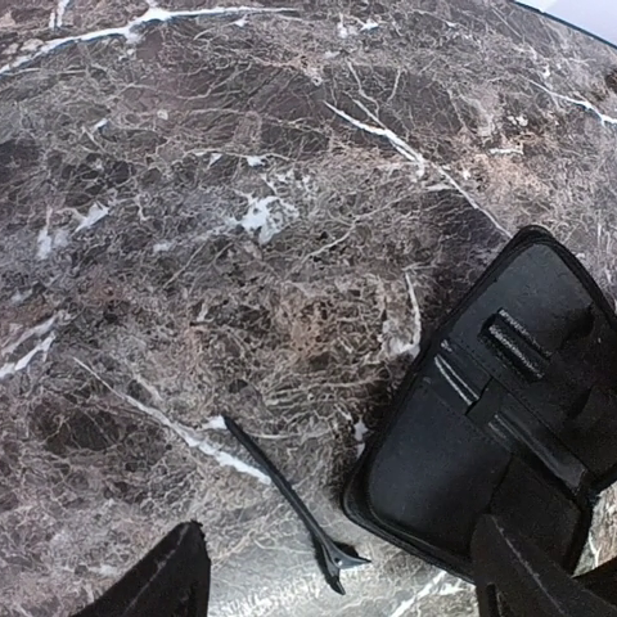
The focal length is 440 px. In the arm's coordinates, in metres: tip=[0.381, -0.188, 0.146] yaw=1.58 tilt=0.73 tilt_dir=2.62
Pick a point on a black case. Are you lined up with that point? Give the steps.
Black case: pixel (530, 401)
Going straight down, the gripper lands at: (235, 465)
Offset right in the picture ≈ 0.180 m
Offset up in the picture ≈ 0.026 m
Picture right, in the arm's axes = (cos(yaw), sin(yaw)) = (cos(1.58), sin(1.58)) = (-0.009, 1.000)
Picture up, in the arm's axes = (-sin(yaw), cos(yaw)) = (-1.000, -0.009)
Move = offset right × picture right + offset up × picture up = 0.180 × (-0.009, 1.000) + 0.026 × (-1.000, -0.009) = (-0.028, 0.180) m
New position = tip + move = (0.381, -0.188) + (-0.028, 0.180) = (0.353, -0.008) m
Distance to move = √((-0.028)² + 0.180²) = 0.182 m
Lined up (within 0.02 m)? 0.182 ≥ 0.02, so no
